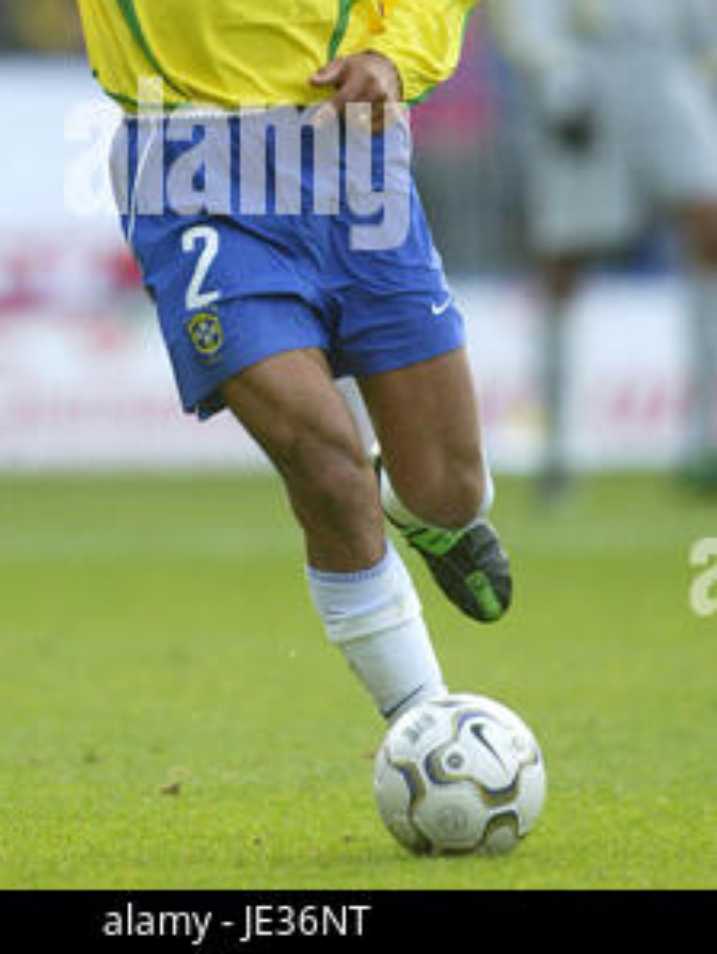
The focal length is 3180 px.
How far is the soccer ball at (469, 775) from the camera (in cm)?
548.8
